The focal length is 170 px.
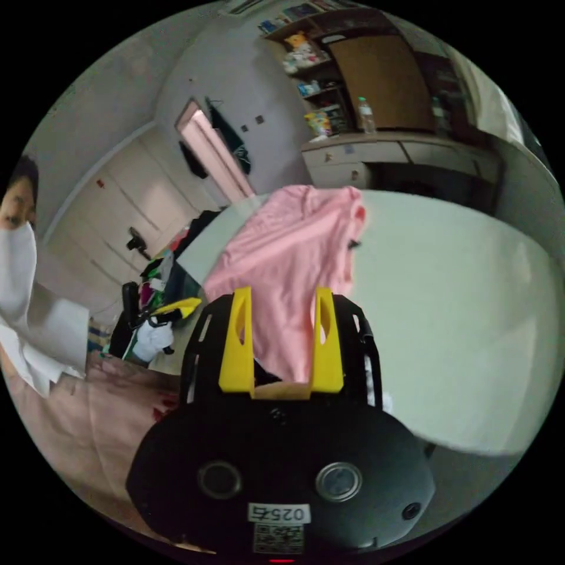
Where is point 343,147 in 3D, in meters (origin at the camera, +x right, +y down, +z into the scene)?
(0.384, -0.937, 0.824)

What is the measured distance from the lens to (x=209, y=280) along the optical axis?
1.487 ft

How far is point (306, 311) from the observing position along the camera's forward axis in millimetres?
278

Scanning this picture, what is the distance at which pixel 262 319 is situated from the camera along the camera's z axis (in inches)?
12.00

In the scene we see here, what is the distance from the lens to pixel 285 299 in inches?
12.18

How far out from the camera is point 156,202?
2521mm

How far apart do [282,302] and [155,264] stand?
1.647 m

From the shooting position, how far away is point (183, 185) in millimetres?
2748

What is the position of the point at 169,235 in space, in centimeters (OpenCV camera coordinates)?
(-247.3, -114.8, 294.4)

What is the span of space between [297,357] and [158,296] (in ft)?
4.564

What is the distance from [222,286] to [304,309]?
9.85 inches

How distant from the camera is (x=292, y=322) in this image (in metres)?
0.277

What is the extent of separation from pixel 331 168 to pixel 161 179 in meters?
3.467

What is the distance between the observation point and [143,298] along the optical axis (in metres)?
1.116

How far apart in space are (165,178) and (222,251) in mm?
3645

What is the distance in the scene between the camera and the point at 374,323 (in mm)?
219

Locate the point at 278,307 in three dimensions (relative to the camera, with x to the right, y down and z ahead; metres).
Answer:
(-0.013, 0.034, 0.304)
